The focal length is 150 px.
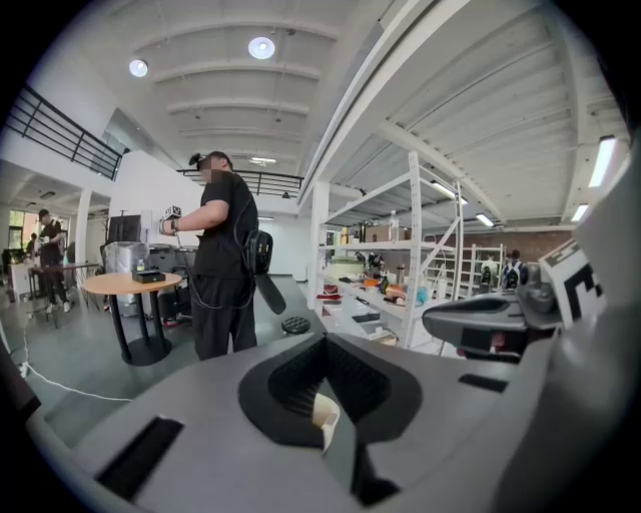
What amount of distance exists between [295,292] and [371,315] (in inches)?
94.76

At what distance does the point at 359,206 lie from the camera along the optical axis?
4.840 ft

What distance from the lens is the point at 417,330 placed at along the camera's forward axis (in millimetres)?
1037

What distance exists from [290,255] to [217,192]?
201.37 inches

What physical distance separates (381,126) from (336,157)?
0.705 metres

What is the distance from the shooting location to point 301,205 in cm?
403.5

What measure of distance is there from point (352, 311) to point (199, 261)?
5.643 ft

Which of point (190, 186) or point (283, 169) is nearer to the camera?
point (190, 186)

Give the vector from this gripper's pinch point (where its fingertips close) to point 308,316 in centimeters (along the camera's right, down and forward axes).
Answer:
(-24.3, 89.6, 224.2)

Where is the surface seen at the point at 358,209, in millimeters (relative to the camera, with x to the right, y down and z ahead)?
(376, -521, 1585)

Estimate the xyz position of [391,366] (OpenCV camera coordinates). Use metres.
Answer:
(0.033, 0.053, 0.060)

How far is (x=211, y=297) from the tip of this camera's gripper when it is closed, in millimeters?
869

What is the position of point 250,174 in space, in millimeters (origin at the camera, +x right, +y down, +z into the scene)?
(-2527, -2887, 4593)

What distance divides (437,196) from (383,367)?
139.6 centimetres

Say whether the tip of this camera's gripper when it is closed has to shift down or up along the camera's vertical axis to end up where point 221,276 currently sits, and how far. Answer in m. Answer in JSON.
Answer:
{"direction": "down", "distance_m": 0.045}

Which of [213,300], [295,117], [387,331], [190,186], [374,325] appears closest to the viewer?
[213,300]

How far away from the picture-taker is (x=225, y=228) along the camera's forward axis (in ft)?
2.397

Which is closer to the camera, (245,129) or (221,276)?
(221,276)

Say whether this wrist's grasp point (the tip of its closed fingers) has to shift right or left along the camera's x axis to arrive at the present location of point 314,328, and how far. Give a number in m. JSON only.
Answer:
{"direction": "left", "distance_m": 0.125}

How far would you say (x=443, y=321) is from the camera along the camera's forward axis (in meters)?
0.122

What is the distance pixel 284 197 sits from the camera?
4666 mm

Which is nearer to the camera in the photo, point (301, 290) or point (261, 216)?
point (301, 290)

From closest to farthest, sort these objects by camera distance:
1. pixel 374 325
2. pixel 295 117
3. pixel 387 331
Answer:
1. pixel 387 331
2. pixel 374 325
3. pixel 295 117

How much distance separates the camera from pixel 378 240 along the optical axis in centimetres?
114.3

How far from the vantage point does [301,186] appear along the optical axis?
3532 mm

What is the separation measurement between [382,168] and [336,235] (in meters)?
1.557

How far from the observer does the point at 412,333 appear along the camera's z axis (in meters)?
1.031
